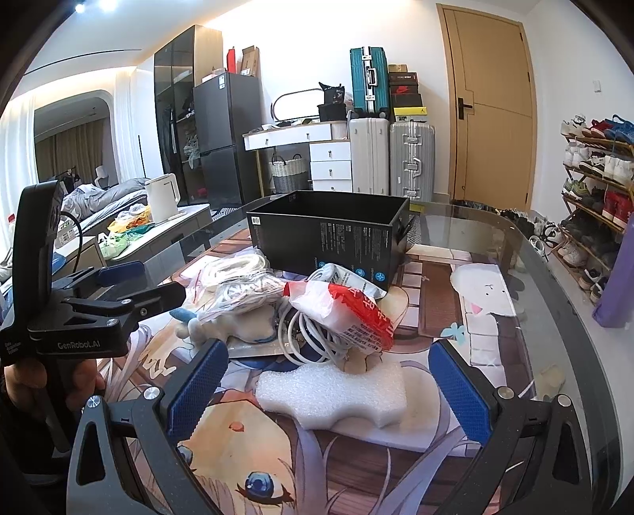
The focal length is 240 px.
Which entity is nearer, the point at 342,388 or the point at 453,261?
the point at 342,388

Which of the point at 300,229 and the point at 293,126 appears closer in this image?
the point at 300,229

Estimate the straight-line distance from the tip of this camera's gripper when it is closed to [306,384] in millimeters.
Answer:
37

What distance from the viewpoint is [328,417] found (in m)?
0.125

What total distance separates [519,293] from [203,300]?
37.8 centimetres

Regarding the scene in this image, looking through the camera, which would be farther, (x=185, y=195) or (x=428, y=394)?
(x=185, y=195)

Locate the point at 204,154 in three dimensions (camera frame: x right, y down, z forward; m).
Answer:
(-1.308, -1.257, 2.078)

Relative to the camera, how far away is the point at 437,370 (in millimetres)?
96

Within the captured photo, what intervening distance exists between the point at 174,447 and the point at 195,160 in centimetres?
294.3

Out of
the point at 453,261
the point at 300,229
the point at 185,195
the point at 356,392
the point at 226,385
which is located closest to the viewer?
the point at 356,392

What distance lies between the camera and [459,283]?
0.258m

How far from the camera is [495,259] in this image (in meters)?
0.306

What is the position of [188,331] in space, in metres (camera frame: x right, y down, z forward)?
(-0.122, 0.050, 0.182)

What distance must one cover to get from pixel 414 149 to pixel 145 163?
330.7cm

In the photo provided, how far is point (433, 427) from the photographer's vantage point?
12.3 centimetres

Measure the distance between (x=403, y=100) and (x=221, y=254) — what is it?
1893 mm

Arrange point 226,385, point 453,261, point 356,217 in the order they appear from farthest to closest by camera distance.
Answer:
1. point 356,217
2. point 453,261
3. point 226,385

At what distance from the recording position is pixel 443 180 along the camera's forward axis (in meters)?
2.040

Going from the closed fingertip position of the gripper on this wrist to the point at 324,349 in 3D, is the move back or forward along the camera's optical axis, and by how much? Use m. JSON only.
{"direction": "forward", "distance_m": 0.021}

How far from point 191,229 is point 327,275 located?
1038mm

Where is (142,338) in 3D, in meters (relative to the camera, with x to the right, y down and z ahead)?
(-0.201, 0.069, 0.198)

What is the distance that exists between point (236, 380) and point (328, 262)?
0.152 metres

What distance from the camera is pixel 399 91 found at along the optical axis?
4.825 ft

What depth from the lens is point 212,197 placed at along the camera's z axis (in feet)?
7.659

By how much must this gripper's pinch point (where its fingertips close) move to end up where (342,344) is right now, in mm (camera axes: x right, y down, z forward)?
(8, 9, 24)

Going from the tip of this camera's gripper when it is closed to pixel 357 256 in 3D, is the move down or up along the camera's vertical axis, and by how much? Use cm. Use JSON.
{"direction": "up", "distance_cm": 5.5}

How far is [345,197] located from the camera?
336 millimetres
